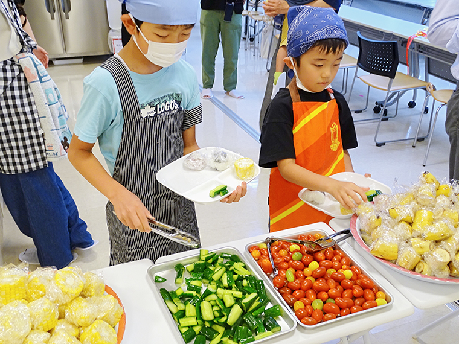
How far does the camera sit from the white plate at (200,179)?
Looks like 1.71 m.
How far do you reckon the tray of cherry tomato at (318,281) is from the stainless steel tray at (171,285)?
I'd say 0.33 m.
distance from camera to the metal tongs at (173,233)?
Depth: 1.52 m.
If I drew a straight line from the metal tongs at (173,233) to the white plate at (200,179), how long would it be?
It's about 0.24 m.
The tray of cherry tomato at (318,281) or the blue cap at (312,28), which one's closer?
The tray of cherry tomato is closer.
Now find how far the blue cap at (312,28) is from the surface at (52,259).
roughly 1.30 m
